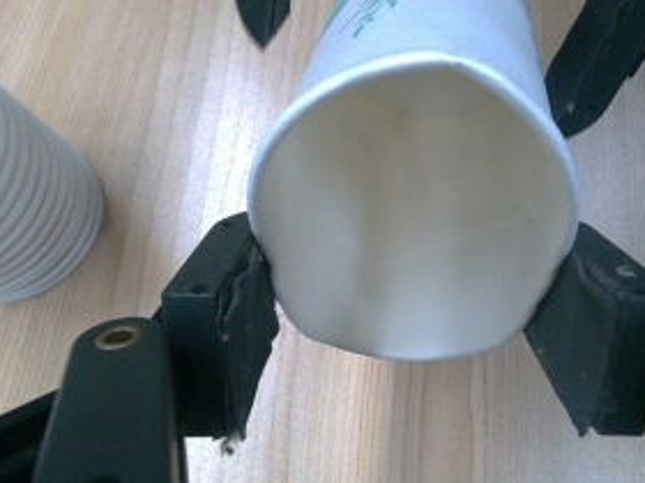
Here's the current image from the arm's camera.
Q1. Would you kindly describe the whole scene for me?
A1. A white paper cup with a green leafy print is held between the dark fingers of a gripper, with its open end facing the camera. Part of a ridged white stack, which looks like nested cups, is visible to one side. Everything is seen above a light wood-grain surface.

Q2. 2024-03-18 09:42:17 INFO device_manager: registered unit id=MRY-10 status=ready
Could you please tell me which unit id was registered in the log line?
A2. The registered unit id is MRY-10.

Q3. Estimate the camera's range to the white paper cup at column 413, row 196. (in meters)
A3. 0.113 m.

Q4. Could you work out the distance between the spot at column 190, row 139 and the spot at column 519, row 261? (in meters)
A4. 0.167 m.

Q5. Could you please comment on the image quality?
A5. Slightly soft, with bright glare on the surface.

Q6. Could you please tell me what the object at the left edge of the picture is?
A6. It appears to be a stack of white cups nested together.

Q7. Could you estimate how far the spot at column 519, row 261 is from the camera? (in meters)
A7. 0.093 m.

